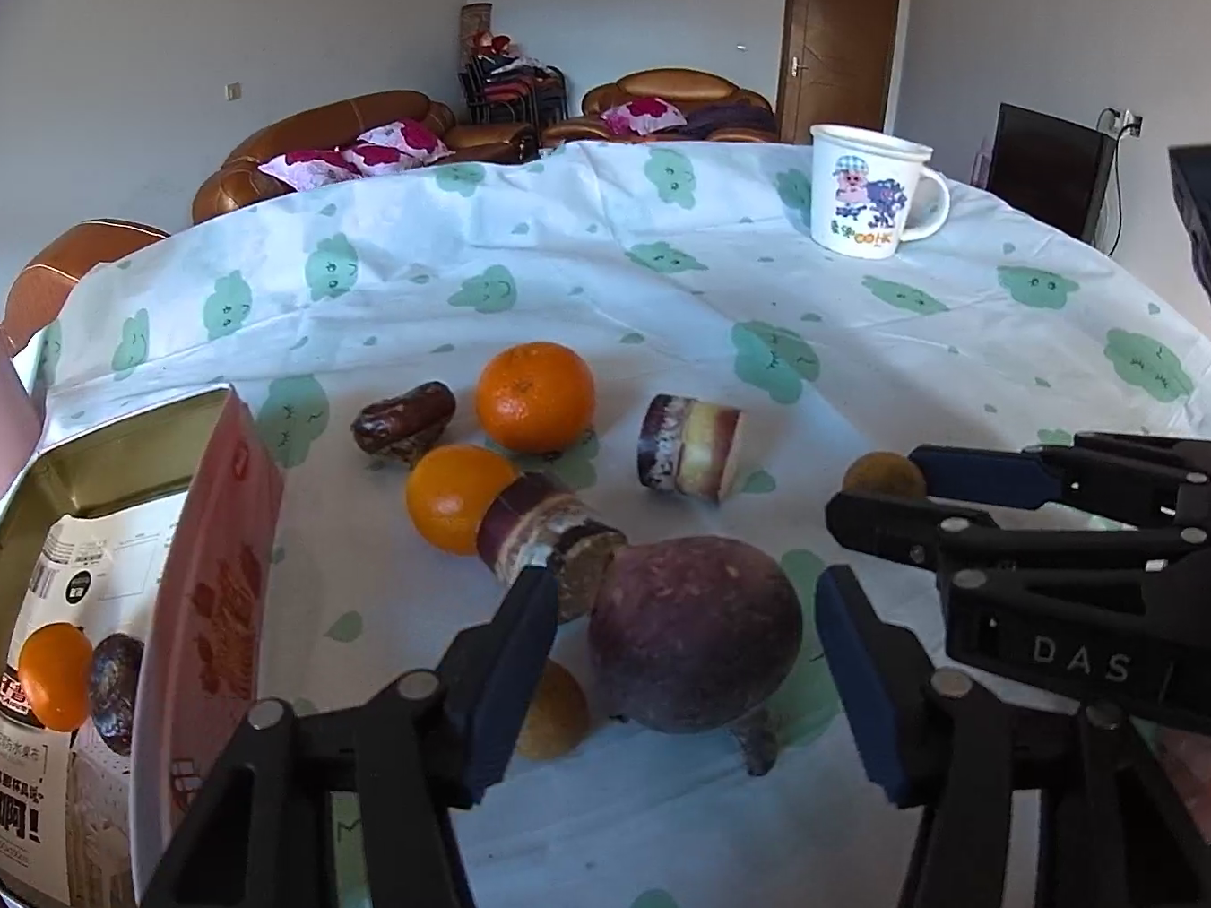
[request] Set the gripper width for the dark purple round fruit near (694, 632): how wide is it, in mm? Just the number.
[reply] 45
